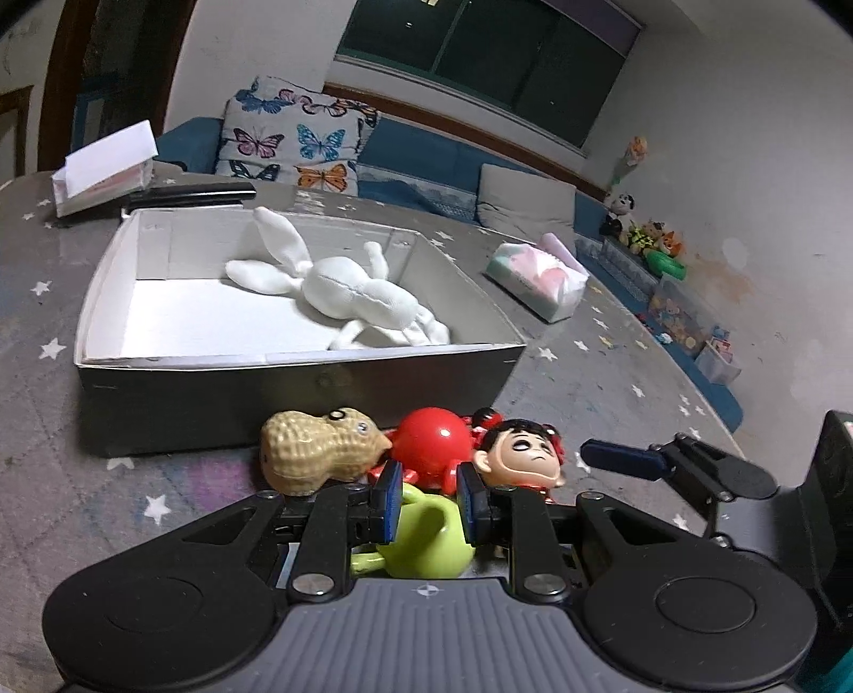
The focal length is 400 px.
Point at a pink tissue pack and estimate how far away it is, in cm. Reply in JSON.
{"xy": [539, 280], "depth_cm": 49.3}
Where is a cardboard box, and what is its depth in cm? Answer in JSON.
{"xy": [299, 384], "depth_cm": 19.8}
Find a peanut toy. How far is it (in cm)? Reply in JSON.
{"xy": [315, 451], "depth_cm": 18.9}
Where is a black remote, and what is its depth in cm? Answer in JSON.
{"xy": [187, 194], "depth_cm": 36.9}
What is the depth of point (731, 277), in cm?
169.0
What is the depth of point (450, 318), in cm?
35.6
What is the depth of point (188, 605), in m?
0.05
